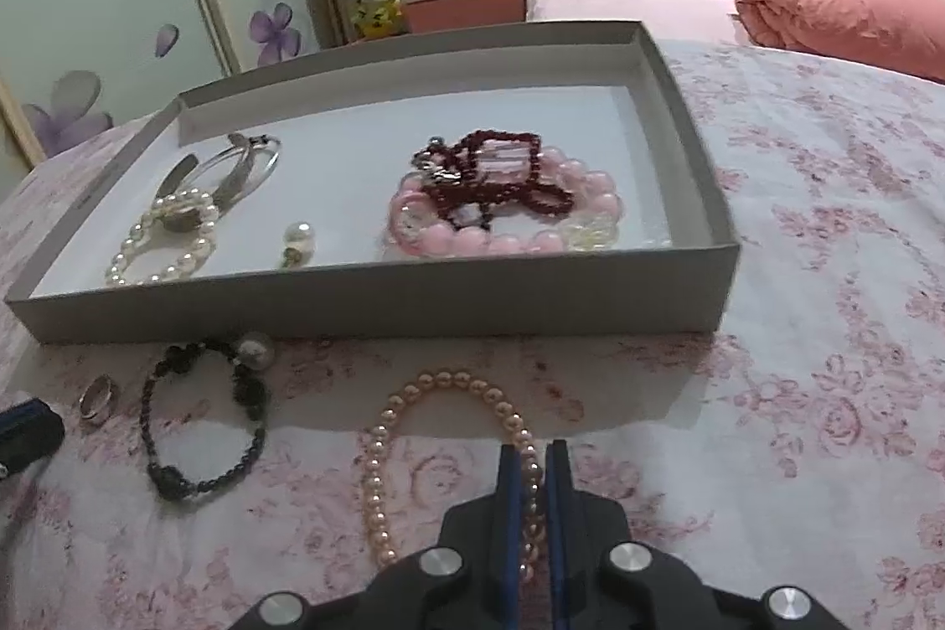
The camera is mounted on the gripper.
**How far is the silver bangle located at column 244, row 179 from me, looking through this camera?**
22.8 cm

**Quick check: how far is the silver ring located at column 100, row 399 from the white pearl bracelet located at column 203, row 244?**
8.5 cm

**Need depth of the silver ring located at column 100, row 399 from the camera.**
15.7 cm

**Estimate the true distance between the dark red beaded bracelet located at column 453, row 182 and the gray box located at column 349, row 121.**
12.4 cm

